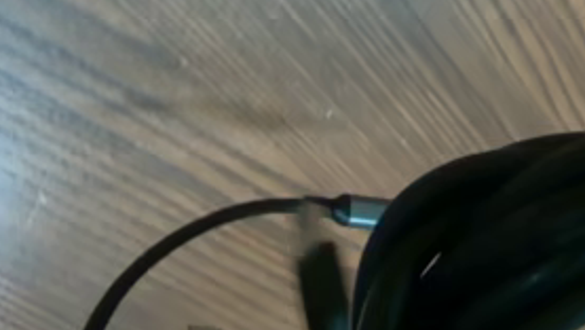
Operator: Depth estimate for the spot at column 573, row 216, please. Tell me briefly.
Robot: About 7.3 cm.
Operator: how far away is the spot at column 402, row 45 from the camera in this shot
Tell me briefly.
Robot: Estimated at 31.2 cm.
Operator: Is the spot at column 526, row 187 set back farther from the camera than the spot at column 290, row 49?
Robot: No
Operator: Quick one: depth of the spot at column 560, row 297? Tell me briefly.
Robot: Its depth is about 7.4 cm.
